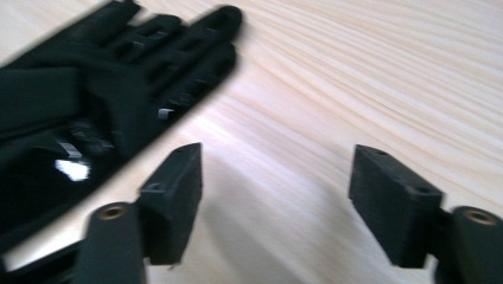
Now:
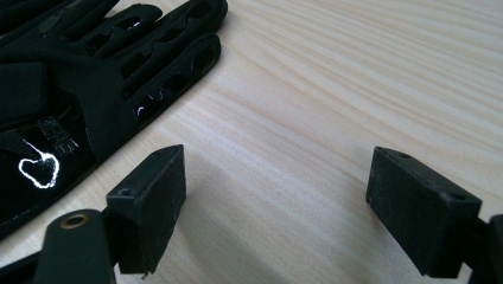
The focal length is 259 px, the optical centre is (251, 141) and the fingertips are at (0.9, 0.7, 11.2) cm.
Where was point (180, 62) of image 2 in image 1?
[199, 69]
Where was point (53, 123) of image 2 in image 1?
[83, 124]
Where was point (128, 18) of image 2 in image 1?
[152, 26]
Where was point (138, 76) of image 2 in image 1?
[161, 81]
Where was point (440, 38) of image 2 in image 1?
[442, 53]
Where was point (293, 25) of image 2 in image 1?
[307, 38]
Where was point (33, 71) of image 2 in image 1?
[66, 75]
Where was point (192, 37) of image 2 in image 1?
[211, 46]
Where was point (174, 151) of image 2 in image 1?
[194, 148]
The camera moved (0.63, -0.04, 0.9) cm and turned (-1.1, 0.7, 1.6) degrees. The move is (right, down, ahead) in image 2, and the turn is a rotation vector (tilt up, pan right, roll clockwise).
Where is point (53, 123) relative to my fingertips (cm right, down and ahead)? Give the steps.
Same point in image 1: (83, 124)
Lens distortion: small
With the camera's turn undone = (83, 124) rotated by (1.1, -0.7, -1.6) degrees = (78, 124)
Disparity in x = 78 − 53 = 25 px
Pixels from centre = 78 − 251 = -173 px
Depth = (focal length × move right − pixels from centre × move ahead) ÷ disparity = (259 × 0.63 − (-173) × 0.9) ÷ 25 = (163.17 − (-155.7)) ÷ 25 = 318.87 ÷ 25 = 12.8 cm
Right of the camera = (x − centre x) × depth ÷ focal length = (53 − 251) × 12.8 ÷ 259 = -9.8 cm
Down from the camera = (y − centre y) × depth ÷ focal length = (123 − 141) × 12.8 ÷ 259 = -0.9 cm
Offset = (right, down, depth) − fingertips = (-9.8, -0.9, 12.8) − (0.9, 0.7, 11.2) = (-10.7, -1.6, 1.6) cm
Between the fingers? no
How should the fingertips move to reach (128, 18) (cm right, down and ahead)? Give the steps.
Same point in image 1: (152, 26)
Lens distortion: small
With the camera's turn undone = (152, 26) rotated by (1.1, -0.7, -1.6) degrees = (144, 22)
Disparity in x = 144 − 128 = 16 px
Pixels from centre = 144 − 251 = -107 px
Depth = (focal length × move right − pixels from centre × move ahead) ÷ disparity = (259 × 0.63 − (-107) × 0.9) ÷ 16 = (163.17 − (-96.3)) ÷ 16 = 259.47 ÷ 16 = 16.2 cm
Right of the camera = (x − centre x) × depth ÷ focal length = (128 − 251) × 16.2 ÷ 259 = -7.7 cm
Down from the camera = (y − centre y) × depth ÷ focal length = (18 − 141) × 16.2 ÷ 259 = -7.7 cm
Offset = (right, down, depth) − fingertips = (-7.7, -7.7, 16.2) − (0.9, 0.7, 11.2) = (-8.6, -8.4, 5.0) cm
Between the fingers? no
